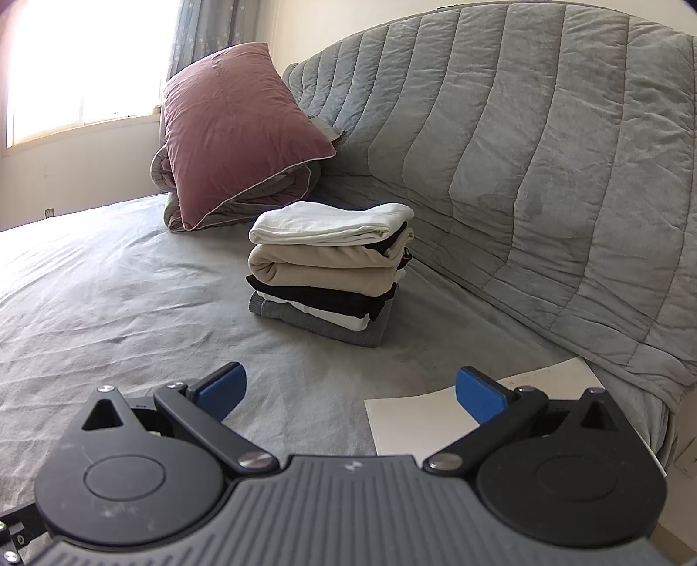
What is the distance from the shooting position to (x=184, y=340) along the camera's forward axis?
41.0cm

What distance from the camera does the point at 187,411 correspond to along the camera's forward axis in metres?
0.073

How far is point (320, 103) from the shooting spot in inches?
42.32

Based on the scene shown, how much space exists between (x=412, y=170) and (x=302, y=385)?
1.636 feet

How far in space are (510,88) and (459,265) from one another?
1.215 feet

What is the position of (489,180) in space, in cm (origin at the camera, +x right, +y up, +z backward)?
(23.9, 18.8, -50.3)

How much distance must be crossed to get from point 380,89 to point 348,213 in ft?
1.960

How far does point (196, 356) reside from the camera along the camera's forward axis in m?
0.387

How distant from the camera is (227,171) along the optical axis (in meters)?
0.674

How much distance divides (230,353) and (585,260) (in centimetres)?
52.1

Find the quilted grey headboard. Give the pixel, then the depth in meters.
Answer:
[544,152], 0.426 meters

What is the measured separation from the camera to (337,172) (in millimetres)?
921

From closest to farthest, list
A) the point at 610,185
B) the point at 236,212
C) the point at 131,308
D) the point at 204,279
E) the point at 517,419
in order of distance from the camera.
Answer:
1. the point at 517,419
2. the point at 610,185
3. the point at 131,308
4. the point at 204,279
5. the point at 236,212

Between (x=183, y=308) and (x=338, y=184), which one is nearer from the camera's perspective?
(x=183, y=308)

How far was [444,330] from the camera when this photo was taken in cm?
46.8

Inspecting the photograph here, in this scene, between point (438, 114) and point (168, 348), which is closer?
point (168, 348)

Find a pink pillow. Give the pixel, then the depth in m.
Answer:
(235,126), 0.654 m

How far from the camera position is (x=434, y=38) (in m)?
0.612

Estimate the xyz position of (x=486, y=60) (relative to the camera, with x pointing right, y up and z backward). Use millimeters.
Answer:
(283, 479, -511)
